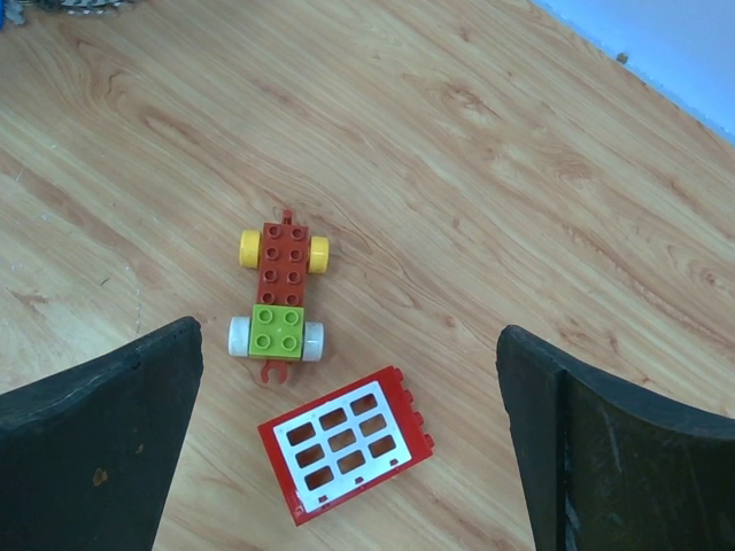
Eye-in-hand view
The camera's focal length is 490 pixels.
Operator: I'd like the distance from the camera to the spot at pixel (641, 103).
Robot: 484 millimetres
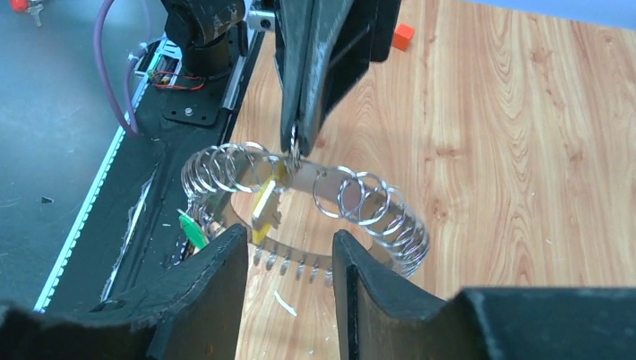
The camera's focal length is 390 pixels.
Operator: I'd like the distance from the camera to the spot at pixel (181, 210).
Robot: 439 millimetres
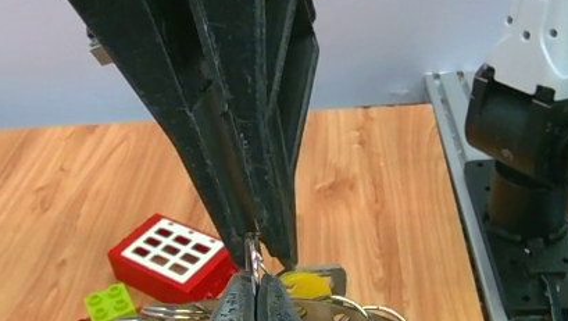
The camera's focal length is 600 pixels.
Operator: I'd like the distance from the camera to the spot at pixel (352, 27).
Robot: 764 millimetres
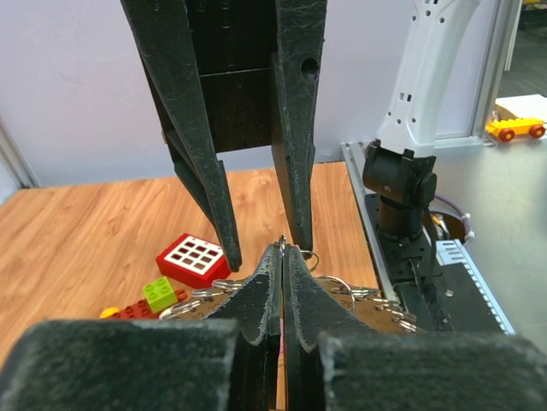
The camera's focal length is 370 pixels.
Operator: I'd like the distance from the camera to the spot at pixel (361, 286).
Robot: 484 millimetres
